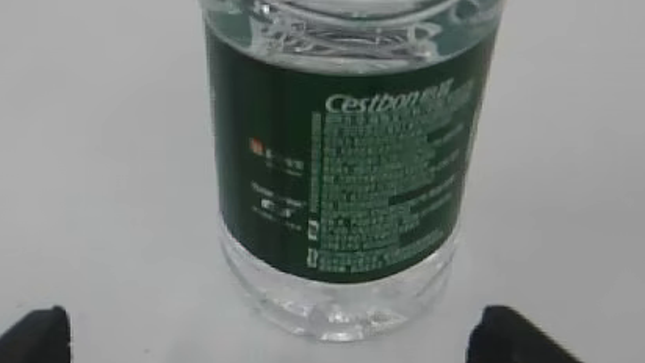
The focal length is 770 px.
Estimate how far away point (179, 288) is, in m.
0.20
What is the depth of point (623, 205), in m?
0.22
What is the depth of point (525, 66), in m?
0.27
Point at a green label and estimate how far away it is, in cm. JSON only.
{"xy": [340, 168], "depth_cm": 14.6}
